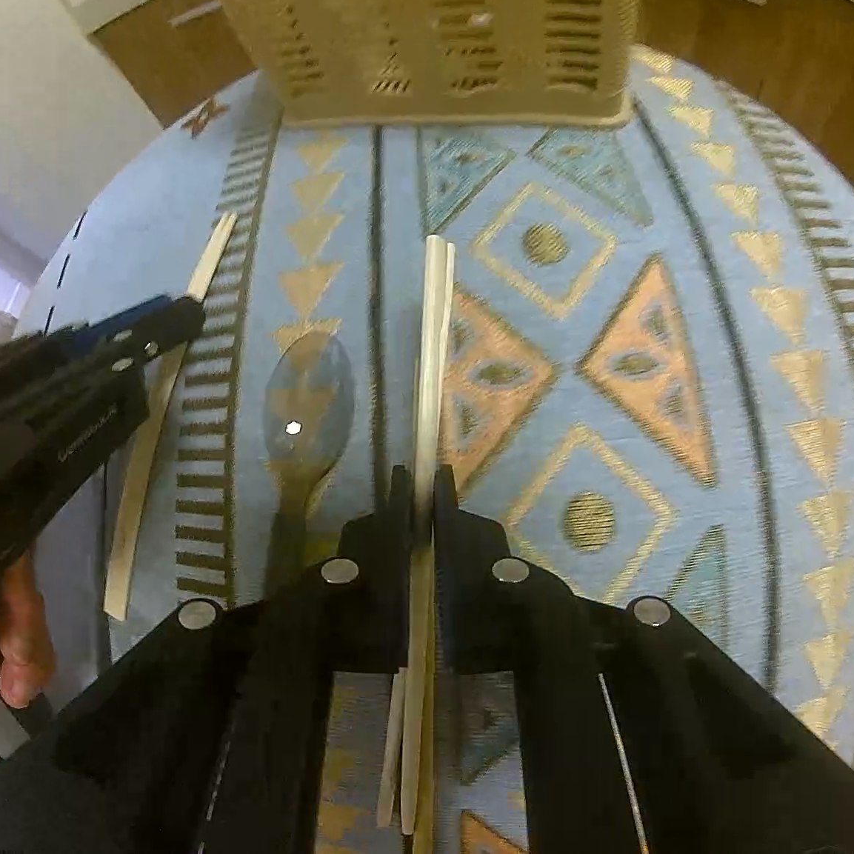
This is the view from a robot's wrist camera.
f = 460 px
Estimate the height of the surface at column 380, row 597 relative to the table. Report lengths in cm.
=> 6.8 cm
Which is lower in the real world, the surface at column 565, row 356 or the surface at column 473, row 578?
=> The surface at column 565, row 356
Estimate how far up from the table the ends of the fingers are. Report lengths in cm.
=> 1.7 cm
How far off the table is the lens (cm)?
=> 14.8 cm
